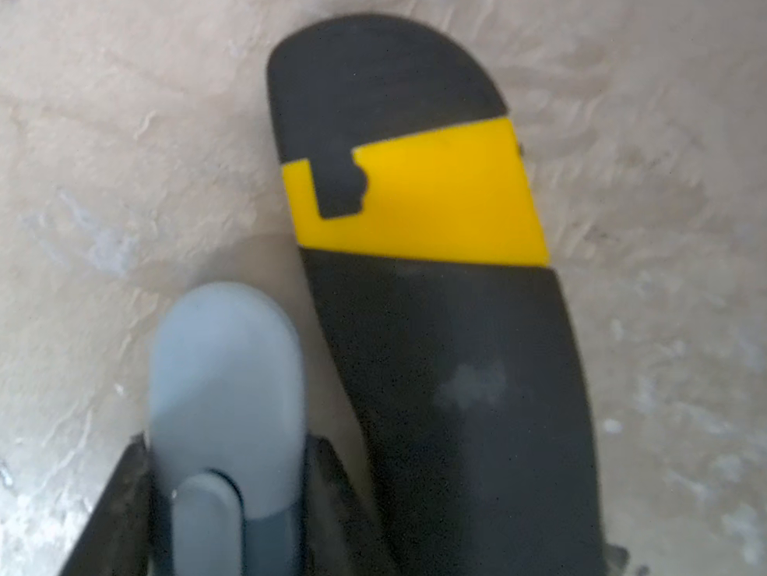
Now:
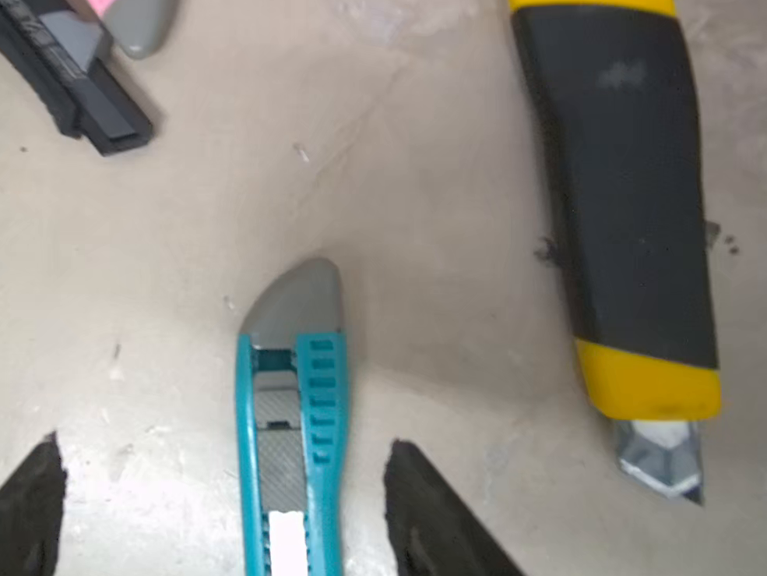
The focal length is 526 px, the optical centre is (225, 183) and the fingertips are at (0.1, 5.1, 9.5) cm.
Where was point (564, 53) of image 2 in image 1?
[380, 343]
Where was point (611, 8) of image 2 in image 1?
[447, 268]
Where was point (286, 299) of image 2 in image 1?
out of view
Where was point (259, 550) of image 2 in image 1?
out of view
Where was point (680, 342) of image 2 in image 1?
out of view
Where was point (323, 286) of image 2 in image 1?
out of view
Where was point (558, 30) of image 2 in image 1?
[367, 302]
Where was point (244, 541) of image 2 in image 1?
out of view
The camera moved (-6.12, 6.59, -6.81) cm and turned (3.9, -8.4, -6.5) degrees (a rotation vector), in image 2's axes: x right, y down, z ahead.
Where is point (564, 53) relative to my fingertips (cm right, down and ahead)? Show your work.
Same point in image 1: (380, 343)
Lens distortion: small
With the camera's turn undone = (380, 343) rotated by (-3.9, 8.4, 6.5) degrees = (450, 416)
Disparity in y = 416 − 53 = 363 px
Pixels from centre = 416 − 183 = 233 px
Depth = (focal length × move down − pixels from centre × move ahead) / disparity = (526 × 6.59 − 233 × (-6.81)) / 363 = (3466.34 − (-1586.73)) / 363 = 5053.07 / 363 = 13.9 cm
Right of the camera ≈ 9.0 cm
Down from the camera ≈ -3.2 cm
Offset = (right, down, depth) − fingertips = (9.0, -3.2, 13.9) − (0.1, 5.1, 9.5) = (8.9, -8.3, 4.4) cm
Between the fingers? no
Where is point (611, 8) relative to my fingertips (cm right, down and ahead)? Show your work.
Same point in image 1: (447, 268)
Lens distortion: small
With the camera's turn undone = (447, 268) rotated by (-3.9, 8.4, 6.5) degrees = (534, 345)
Disparity in y = 345 − 8 = 337 px
Pixels from centre = 345 − 183 = 162 px
Depth = (focal length × move down − pixels from centre × move ahead) / disparity = (526 × 6.59 − 162 × (-6.81)) / 337 = (3466.34 − (-1103.22)) / 337 = 4569.56 / 337 = 13.6 cm
Right of the camera ≈ 10.0 cm
Down from the camera ≈ -4.2 cm
Offset = (right, down, depth) − fingertips = (10.0, -4.2, 13.6) − (0.1, 5.1, 9.5) = (9.9, -9.3, 4.1) cm
Between the fingers? no
